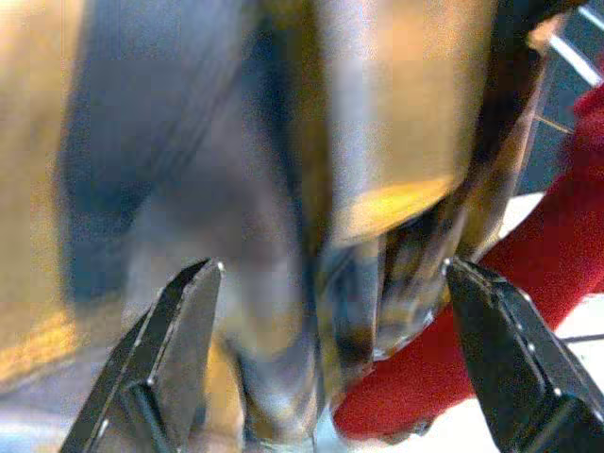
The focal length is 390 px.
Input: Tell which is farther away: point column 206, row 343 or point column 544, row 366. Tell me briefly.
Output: Point column 206, row 343 is deeper.
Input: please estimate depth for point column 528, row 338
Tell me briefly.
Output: I'd say 0.077 meters.
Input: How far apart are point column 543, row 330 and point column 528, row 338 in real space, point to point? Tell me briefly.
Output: ~0.004 meters
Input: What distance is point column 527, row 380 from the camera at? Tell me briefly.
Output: Roughly 0.073 meters from the viewpoint.
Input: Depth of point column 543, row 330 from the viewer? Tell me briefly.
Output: About 0.079 meters from the camera.
